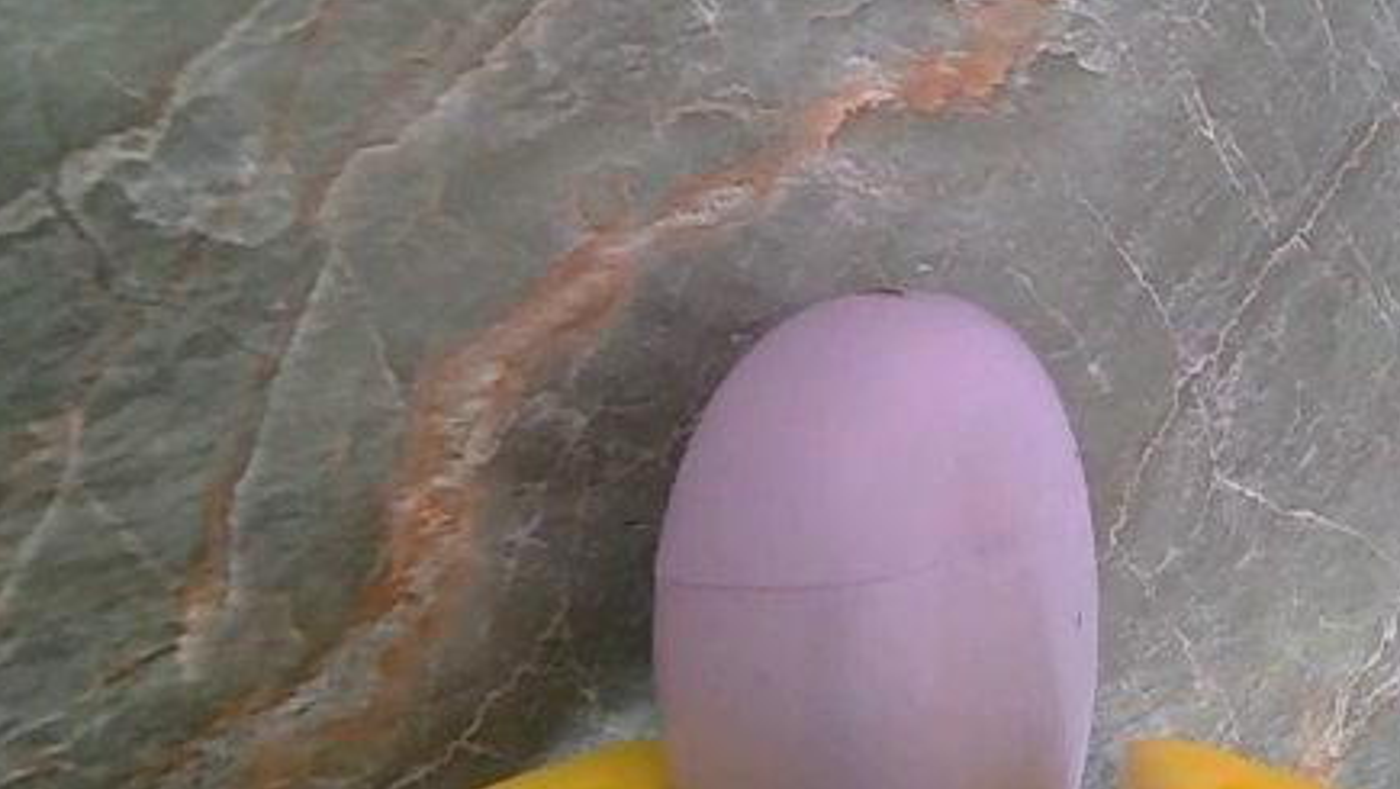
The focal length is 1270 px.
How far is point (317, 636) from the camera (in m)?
0.091
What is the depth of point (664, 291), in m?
0.105
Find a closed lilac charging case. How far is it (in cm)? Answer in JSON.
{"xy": [877, 587], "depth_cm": 7.5}
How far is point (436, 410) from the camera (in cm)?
9.5
